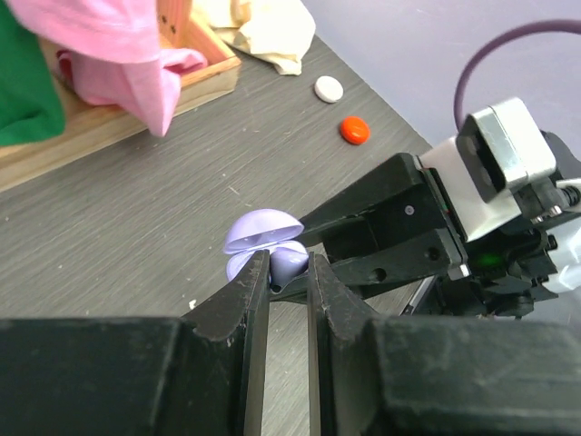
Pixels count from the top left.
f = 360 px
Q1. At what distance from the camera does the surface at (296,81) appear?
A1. 59.6 centimetres.

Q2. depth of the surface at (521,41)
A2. 53.3 centimetres.

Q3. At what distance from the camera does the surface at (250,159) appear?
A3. 48.4 centimetres.

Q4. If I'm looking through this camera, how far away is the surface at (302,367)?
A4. 38.3 centimetres.

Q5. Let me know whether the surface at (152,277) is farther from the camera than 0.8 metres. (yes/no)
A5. No.

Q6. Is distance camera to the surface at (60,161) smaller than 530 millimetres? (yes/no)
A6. Yes.

